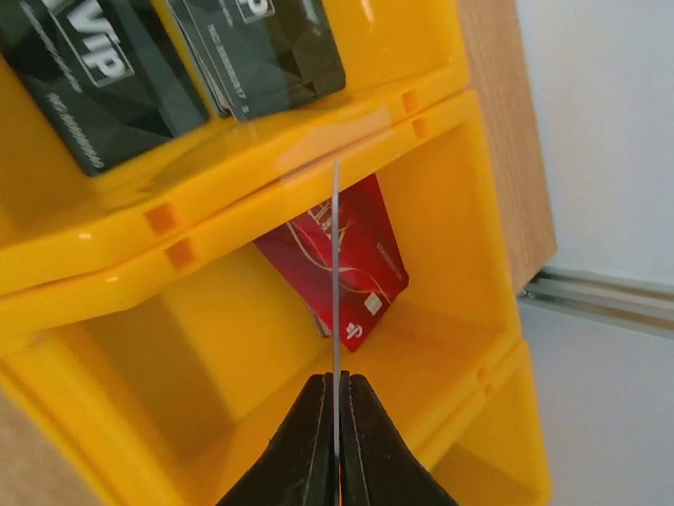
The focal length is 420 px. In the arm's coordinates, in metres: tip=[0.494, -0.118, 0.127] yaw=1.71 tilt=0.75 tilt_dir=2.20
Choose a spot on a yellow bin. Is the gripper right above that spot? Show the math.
Yellow bin: at (162, 395)
Where the gripper would land: (183, 307)
Gap right in the image: about -0.010 m
Gap up in the image: about -0.037 m
Image right, in the arm's axes = (cos(yaw), sin(yaw)) = (cos(1.71), sin(1.71)) = (-0.139, 0.990)
Image up, in the arm's axes = (-sin(yaw), cos(yaw)) = (-0.990, -0.139)
Move = gap right * image right + gap up * image up = -0.010 * (-0.139, 0.990) + (-0.037) * (-0.990, -0.139) = (0.038, -0.005) m
New position = tip + move = (0.494, -0.118) + (0.038, -0.005) = (0.532, -0.123) m
Length of the move = sqrt(0.038^2 + (-0.005)^2) = 0.038 m
Lined up (within 0.02 m)? 0.038 >= 0.02, so no
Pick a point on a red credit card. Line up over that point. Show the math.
Red credit card: at (373, 274)
Where the gripper would land: (183, 307)
Gap right in the image: about 0.088 m
Gap up in the image: about 0.008 m
Image right, in the arm's axes = (cos(yaw), sin(yaw)) = (cos(1.71), sin(1.71)) = (-0.139, 0.990)
Image up, in the arm's axes = (-sin(yaw), cos(yaw)) = (-0.990, -0.139)
Move = gap right * image right + gap up * image up = 0.088 * (-0.139, 0.990) + 0.008 * (-0.990, -0.139) = (-0.020, 0.086) m
New position = tip + move = (0.494, -0.118) + (-0.020, 0.086) = (0.474, -0.032) m
Length of the move = sqrt((-0.020)^2 + 0.086^2) = 0.088 m
Lined up already (within 0.02 m)? 0.088 >= 0.02, so no
